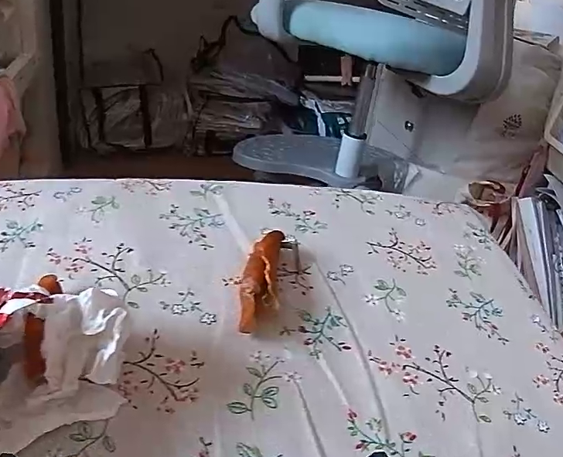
Please report the distance between the lens and the spot at [87, 63].
1.461 metres.
Estimate how far from the lens the spot at [519, 70] is.
0.829 metres.
I'm trying to figure out how much farther back the spot at [284, 298] is than the spot at [158, 367]. Any idea?
0.062 metres.
From where this photo was taken, how far away is the spot at [415, 16]?
0.701 metres.
Please compute the straight-line distance between the spot at [519, 70] and the spot at [209, 12].
1.039 metres.
Calculate the distance from the spot at [158, 367] to the spot at [284, 298].
0.094 metres.
